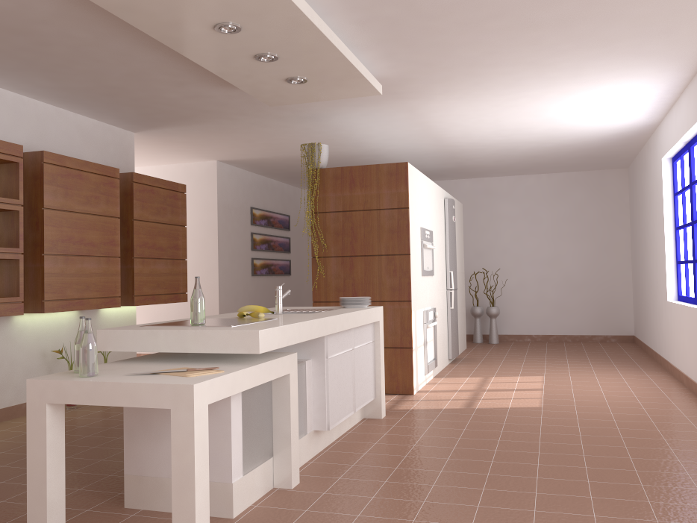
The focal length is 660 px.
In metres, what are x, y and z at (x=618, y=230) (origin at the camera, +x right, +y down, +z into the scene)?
(3.89, -0.44, 9.60)

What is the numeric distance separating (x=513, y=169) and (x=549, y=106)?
3.60 m

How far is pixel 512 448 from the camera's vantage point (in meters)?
3.88

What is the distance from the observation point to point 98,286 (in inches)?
212

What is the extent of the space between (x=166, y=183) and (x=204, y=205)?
180 centimetres

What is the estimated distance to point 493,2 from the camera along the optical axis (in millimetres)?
3609

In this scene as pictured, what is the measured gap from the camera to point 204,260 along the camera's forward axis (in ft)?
26.9

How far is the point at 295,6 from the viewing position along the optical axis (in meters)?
3.25

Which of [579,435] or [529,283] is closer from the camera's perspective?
[579,435]

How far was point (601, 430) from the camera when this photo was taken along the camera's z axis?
4263 mm

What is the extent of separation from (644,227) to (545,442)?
5000mm

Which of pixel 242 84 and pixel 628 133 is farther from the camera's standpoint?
pixel 628 133

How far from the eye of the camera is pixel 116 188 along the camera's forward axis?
5.66 meters

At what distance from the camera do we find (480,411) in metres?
4.94

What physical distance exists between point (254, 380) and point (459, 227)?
6345 millimetres

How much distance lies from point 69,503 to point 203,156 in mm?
5400

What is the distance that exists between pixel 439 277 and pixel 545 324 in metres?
3.46

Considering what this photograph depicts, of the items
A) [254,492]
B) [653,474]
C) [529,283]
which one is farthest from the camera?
[529,283]

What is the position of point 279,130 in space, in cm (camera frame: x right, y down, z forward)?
(-69, -131, 658)

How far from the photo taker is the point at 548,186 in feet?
32.5

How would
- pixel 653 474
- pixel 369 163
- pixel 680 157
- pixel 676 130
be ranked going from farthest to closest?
1. pixel 369 163
2. pixel 680 157
3. pixel 676 130
4. pixel 653 474

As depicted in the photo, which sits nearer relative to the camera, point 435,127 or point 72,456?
point 72,456

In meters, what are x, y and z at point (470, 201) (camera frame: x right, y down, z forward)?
(1.88, -0.92, 10.23)
